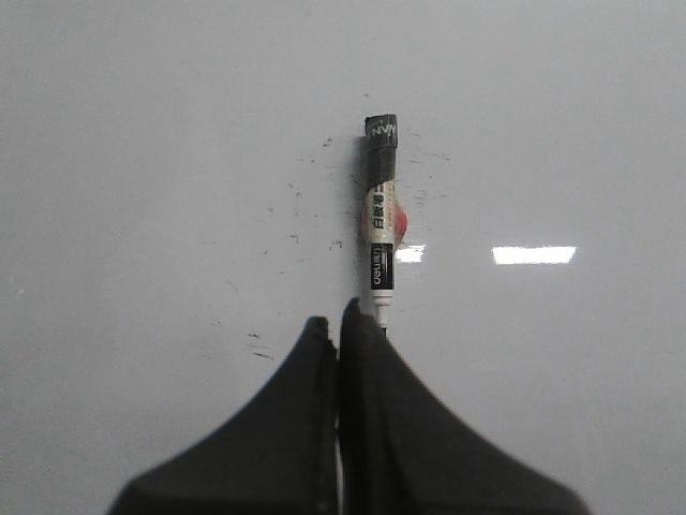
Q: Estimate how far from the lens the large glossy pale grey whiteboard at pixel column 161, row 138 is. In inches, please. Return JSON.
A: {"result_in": 13.9}
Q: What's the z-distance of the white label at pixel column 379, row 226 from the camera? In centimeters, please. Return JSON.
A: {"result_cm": 31.9}
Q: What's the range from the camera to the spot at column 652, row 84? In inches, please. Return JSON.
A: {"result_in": 13.8}
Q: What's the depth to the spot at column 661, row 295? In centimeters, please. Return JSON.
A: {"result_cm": 33.8}
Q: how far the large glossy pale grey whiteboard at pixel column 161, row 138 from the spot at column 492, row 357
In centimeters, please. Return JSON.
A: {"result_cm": 26.1}
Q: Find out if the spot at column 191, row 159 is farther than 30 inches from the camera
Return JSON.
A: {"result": false}
